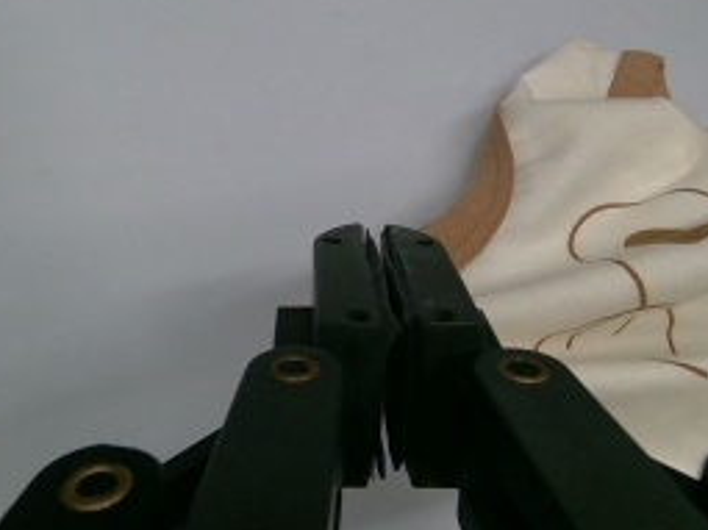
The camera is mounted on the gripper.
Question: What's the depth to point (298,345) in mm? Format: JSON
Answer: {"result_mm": 88}

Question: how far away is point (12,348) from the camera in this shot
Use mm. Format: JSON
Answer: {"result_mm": 120}

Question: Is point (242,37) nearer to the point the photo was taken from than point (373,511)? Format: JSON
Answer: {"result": false}

